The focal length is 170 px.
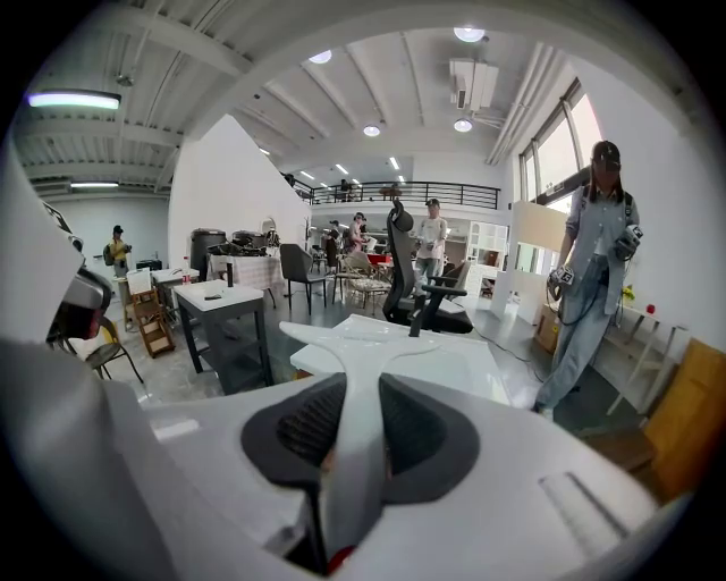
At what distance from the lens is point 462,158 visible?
423.5 centimetres

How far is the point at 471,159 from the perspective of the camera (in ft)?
13.50

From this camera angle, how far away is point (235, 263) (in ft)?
4.80

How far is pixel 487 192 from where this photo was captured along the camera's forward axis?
4.18 metres

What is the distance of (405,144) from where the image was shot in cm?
473.5

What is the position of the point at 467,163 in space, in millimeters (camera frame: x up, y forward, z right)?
(3955, 4218, 3265)

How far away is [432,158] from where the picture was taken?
4643 millimetres

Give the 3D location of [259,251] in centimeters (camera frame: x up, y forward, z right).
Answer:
(43.0, 175.6, -120.3)

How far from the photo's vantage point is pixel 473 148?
12.933ft

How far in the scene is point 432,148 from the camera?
4.50 metres

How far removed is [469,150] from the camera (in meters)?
4.04
